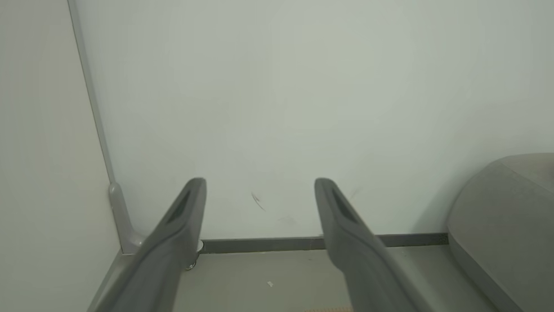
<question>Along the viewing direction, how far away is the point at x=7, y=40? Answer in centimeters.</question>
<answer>32.4cm</answer>
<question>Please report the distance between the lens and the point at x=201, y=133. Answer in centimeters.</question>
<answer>60.6cm</answer>
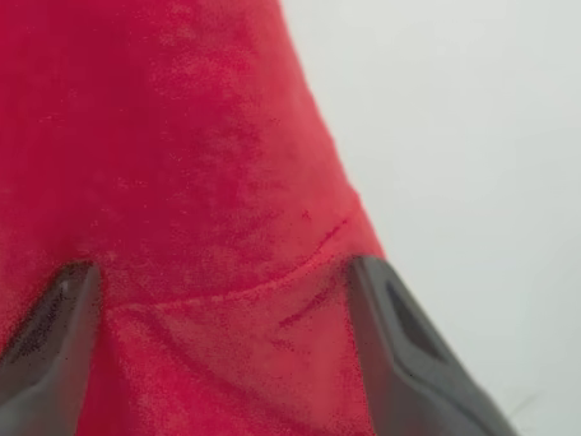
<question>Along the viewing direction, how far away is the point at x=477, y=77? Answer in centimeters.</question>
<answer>49.8cm</answer>
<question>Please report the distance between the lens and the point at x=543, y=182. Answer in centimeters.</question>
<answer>50.0cm</answer>
